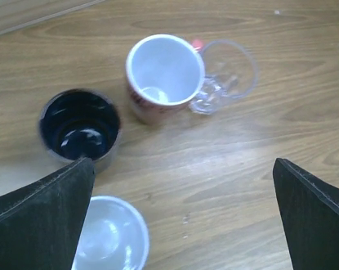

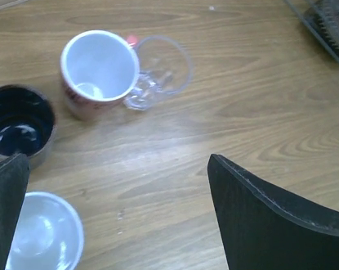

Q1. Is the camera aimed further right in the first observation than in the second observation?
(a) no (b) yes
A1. (a) no

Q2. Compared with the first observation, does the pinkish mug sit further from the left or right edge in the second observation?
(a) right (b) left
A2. (a) right

